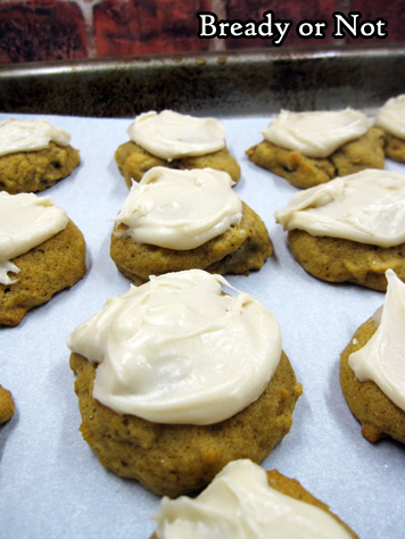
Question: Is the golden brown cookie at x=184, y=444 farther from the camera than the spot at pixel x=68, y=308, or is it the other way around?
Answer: The spot at pixel x=68, y=308

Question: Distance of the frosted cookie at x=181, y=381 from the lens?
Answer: 22.2 centimetres

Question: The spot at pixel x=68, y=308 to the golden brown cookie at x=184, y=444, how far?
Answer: 8.4 centimetres

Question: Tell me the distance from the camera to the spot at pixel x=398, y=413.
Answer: 23.4 centimetres

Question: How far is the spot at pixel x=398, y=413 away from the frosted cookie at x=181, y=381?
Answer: 6.9 centimetres

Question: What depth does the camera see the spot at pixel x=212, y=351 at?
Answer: 22.7 centimetres

